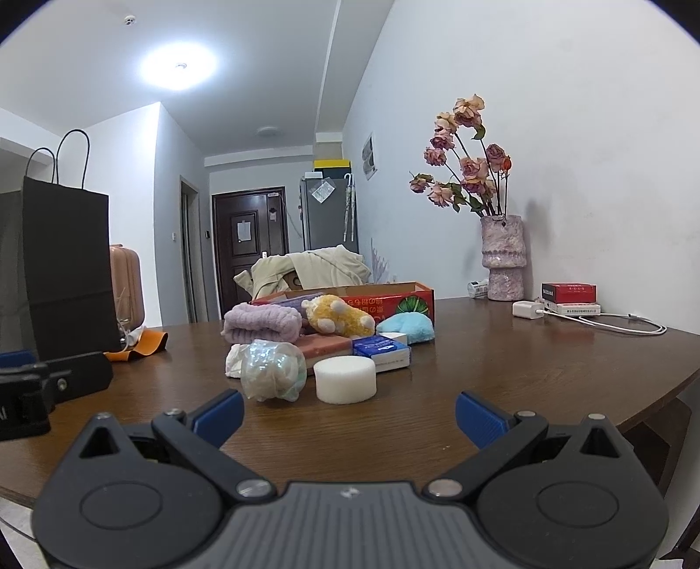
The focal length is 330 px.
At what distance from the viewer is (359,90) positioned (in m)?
2.485

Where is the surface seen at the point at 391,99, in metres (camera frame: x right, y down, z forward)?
(0.251, -1.394, 1.759)

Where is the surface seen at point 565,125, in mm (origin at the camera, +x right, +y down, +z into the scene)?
(520, -463, 563)

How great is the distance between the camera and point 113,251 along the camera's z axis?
0.633 metres

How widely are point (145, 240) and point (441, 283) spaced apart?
8.534ft

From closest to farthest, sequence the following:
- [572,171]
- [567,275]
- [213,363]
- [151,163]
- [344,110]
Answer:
[213,363], [572,171], [567,275], [151,163], [344,110]

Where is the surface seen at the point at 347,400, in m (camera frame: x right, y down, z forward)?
(-0.004, 0.078, 0.293)

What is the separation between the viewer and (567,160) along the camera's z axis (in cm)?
59.8

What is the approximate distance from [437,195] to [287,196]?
4362mm

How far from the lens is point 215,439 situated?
10.2cm

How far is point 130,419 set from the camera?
0.258 m

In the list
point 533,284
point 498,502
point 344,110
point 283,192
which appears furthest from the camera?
point 283,192

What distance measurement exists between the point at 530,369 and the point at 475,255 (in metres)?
0.900

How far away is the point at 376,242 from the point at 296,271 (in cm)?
135.5

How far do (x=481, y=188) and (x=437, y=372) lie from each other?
613 mm

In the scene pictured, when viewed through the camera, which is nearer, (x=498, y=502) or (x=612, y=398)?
(x=498, y=502)

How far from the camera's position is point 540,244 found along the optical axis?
769 millimetres

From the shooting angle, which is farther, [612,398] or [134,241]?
[134,241]

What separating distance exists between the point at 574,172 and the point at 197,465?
85.4 cm

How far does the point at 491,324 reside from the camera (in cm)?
56.0

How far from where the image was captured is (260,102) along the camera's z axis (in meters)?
2.858

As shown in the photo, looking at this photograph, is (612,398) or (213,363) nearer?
(612,398)

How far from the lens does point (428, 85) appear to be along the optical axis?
1.224 metres
